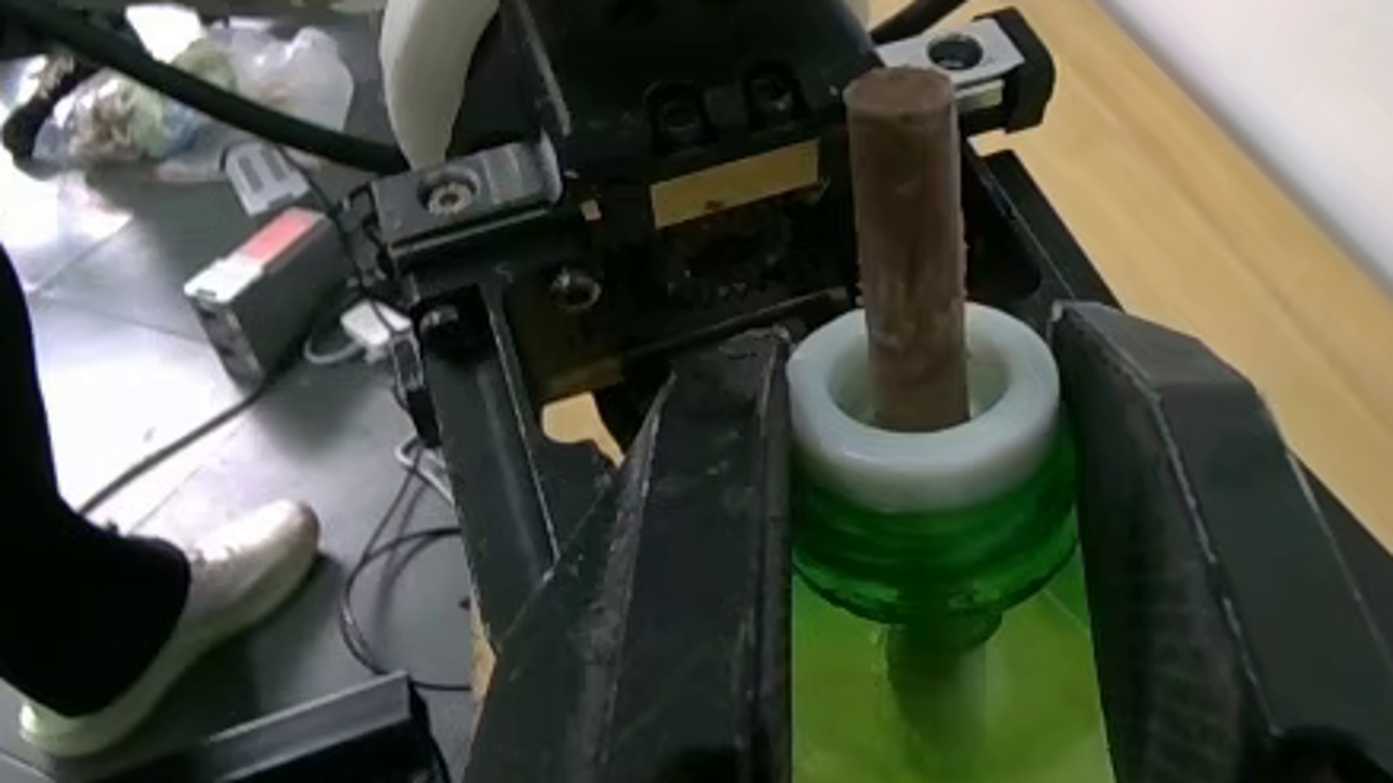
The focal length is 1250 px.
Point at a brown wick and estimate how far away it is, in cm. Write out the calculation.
Pixel: (907, 237)
Edge pixels: (899, 67), (921, 432)
Apparent size = √((921 - 899)² + (432 - 67)²) = 366 px
Real size ≈ 2.8 cm
Depth = focal length · real size / apparent size = 1250 · 2.8 / 366 = 9.6 cm
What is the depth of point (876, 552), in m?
0.092
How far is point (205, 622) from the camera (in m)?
1.033
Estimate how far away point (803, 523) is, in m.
0.093
